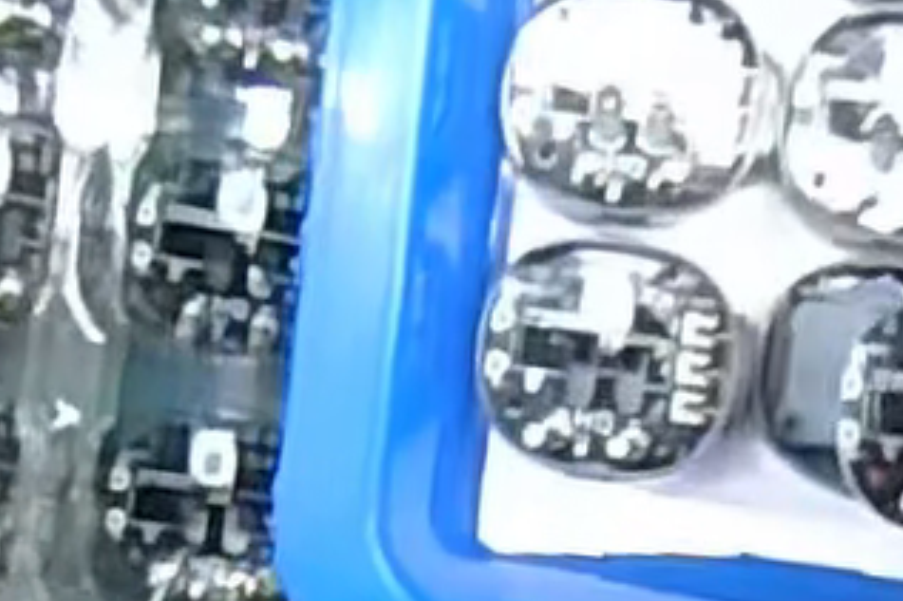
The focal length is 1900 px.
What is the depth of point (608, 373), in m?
0.201
